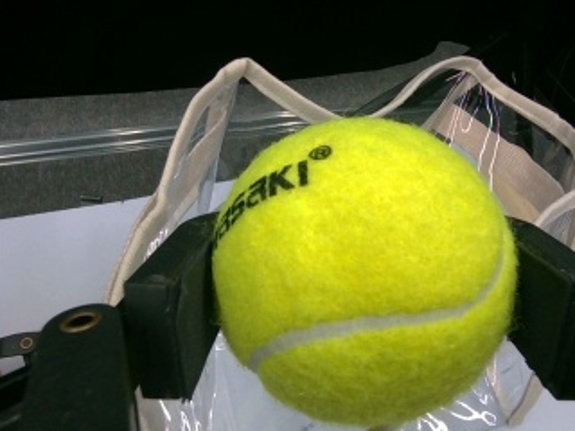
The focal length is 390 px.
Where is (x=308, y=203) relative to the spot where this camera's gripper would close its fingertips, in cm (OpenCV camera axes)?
(-1.5, -0.8, -4.3)

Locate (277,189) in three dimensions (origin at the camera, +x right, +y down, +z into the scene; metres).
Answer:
(-0.002, -0.005, 0.072)

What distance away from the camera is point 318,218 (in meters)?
0.07

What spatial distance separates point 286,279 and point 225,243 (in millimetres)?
18

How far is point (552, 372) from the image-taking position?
0.228ft

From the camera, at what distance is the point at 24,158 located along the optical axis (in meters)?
1.23

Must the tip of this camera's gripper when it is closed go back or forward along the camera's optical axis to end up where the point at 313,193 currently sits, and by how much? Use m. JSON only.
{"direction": "back", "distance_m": 0.042}

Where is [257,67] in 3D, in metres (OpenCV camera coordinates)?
(-0.014, -0.074, 0.196)

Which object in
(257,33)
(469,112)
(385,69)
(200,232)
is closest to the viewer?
(200,232)

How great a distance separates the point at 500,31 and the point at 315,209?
1.49 meters

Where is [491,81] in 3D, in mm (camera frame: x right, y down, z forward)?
(158, -104, 289)

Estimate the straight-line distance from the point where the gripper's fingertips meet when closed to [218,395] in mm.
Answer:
233

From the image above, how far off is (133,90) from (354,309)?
139.2 centimetres

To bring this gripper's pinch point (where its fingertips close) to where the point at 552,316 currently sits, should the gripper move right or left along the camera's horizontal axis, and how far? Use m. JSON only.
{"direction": "right", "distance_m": 0.031}

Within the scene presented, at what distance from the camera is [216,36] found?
45.94 inches

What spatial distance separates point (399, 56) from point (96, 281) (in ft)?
4.26

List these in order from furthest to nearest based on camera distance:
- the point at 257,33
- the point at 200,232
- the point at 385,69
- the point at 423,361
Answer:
the point at 385,69, the point at 257,33, the point at 200,232, the point at 423,361

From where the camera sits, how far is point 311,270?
64 mm

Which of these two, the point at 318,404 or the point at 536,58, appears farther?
the point at 536,58

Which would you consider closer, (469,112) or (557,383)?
(557,383)

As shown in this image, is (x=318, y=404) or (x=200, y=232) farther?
(x=200, y=232)

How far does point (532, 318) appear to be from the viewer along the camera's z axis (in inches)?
2.99

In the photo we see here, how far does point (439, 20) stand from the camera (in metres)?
1.24

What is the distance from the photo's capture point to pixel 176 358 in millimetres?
71

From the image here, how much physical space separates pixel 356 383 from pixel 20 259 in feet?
1.17

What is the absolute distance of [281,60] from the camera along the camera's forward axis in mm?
1269

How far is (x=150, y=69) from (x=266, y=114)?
1.256ft
